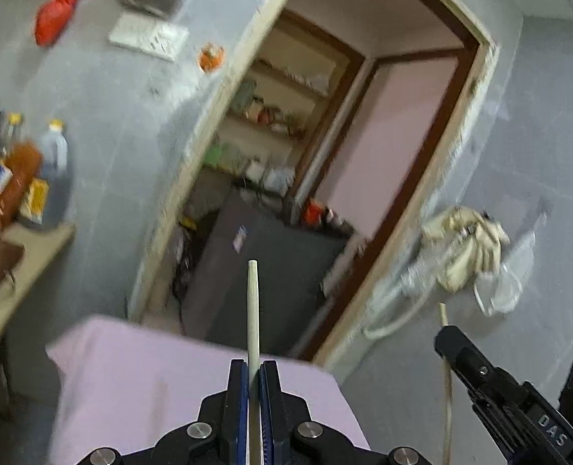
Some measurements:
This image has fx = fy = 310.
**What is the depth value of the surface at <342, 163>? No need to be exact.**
1.9 m.

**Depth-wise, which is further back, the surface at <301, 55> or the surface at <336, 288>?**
The surface at <301, 55>.

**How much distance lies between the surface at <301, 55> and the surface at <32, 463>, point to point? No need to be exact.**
2.6 m.

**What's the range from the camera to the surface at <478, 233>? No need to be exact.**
0.8 m.

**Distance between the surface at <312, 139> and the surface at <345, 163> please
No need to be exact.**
0.4 m.

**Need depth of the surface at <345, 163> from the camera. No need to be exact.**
1.8 m.

